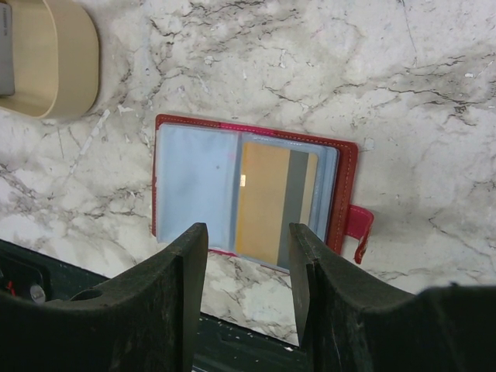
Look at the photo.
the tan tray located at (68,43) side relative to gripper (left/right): left
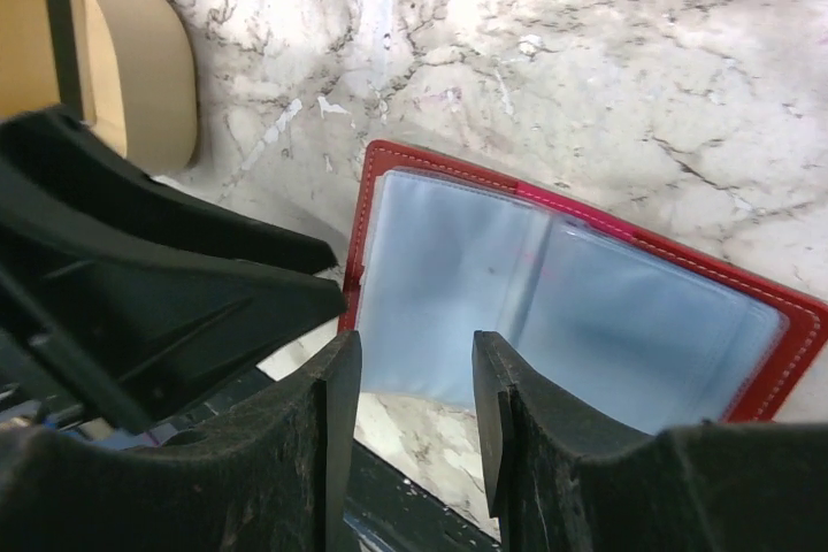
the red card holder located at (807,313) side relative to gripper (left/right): right
